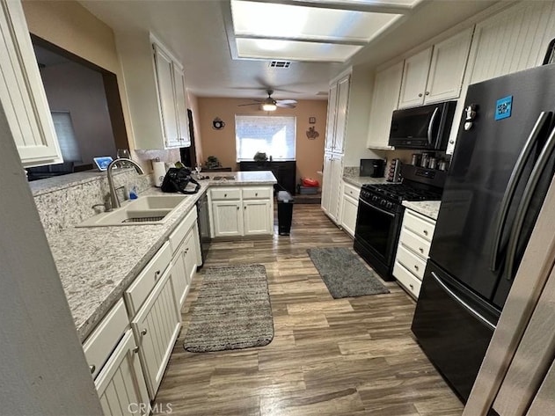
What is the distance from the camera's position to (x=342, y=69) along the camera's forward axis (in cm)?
316

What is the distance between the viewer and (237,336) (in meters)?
1.72

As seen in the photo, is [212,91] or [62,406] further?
[212,91]

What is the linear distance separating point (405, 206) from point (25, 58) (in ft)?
8.27

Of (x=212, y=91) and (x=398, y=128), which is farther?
(x=212, y=91)

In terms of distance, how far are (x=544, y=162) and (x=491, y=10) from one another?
1.59 metres

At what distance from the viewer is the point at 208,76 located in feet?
11.7

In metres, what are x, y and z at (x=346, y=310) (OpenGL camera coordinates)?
(0.61, -0.91, -2.00)

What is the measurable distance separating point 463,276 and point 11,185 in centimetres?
175

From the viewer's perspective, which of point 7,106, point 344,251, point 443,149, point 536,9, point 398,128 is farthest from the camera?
point 344,251

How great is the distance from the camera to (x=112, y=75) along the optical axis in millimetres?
2091

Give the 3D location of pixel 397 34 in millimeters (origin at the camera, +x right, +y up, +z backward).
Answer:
(1114, 1610, -2090)

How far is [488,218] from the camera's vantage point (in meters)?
1.09

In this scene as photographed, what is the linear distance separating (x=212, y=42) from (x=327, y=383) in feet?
10.1

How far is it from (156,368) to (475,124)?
216 cm

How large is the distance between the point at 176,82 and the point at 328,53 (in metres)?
1.88

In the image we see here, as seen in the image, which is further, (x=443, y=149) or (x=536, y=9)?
(x=443, y=149)

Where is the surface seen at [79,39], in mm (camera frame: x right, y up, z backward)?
(-1447, 1237, -1664)

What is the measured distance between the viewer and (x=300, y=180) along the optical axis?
6191mm

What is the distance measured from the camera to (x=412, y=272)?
205 cm

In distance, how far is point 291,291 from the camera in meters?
2.25

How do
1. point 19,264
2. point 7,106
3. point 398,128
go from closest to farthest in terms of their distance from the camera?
1. point 19,264
2. point 7,106
3. point 398,128

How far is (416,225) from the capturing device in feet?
6.37
